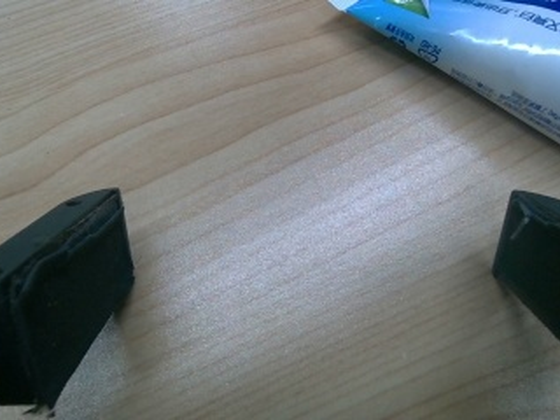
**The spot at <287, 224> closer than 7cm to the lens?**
no

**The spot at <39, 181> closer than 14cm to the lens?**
yes

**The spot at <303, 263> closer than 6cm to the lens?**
no

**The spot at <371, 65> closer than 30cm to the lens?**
yes

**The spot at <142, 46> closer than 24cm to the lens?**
yes

